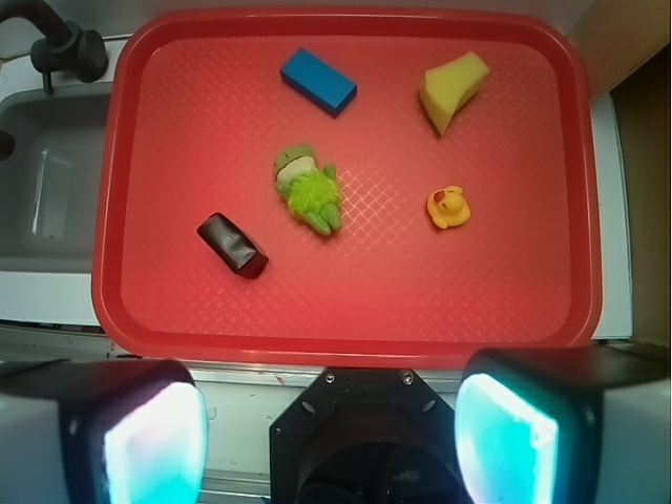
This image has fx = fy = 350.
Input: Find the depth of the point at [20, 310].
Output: 289 mm.
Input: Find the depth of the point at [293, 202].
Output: 259 mm.
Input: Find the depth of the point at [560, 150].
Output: 286 mm.
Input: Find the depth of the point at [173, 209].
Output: 289 mm.
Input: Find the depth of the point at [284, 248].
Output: 283 mm.
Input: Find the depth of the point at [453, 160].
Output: 287 mm.
